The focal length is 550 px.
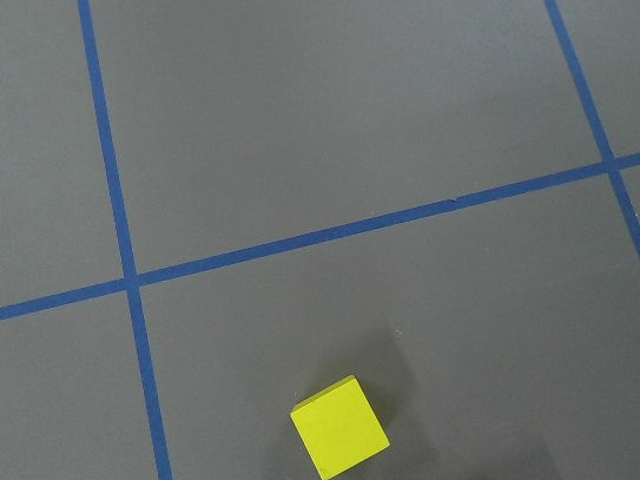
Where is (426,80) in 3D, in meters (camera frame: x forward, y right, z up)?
(0.454, 0.088, 0.132)

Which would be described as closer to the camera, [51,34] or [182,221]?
[182,221]

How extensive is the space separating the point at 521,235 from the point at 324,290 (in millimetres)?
161

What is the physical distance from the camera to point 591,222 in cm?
43.1

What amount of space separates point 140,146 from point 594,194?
36.8 centimetres

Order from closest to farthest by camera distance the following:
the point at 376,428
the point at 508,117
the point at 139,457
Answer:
the point at 376,428 < the point at 139,457 < the point at 508,117

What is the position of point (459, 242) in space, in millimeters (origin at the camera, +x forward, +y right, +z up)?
(430, 109, -2)

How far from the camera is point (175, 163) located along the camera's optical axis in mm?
446

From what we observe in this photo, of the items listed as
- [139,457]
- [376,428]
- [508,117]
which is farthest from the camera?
[508,117]

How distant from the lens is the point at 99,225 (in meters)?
0.44

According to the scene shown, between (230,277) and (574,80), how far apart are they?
1.067ft

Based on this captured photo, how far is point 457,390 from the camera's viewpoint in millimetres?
411

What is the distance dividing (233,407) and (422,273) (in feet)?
0.58

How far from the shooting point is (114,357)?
42.0 centimetres

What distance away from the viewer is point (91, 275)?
0.43m

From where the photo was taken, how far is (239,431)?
409 mm

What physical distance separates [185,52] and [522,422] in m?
0.40

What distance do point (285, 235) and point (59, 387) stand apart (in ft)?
0.68

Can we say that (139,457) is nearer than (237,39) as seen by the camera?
Yes

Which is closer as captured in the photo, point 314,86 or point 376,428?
point 376,428

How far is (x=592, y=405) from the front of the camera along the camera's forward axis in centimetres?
40.7

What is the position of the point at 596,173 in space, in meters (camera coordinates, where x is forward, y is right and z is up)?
(0.438, 0.222, 0.053)

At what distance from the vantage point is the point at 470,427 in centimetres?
40.6
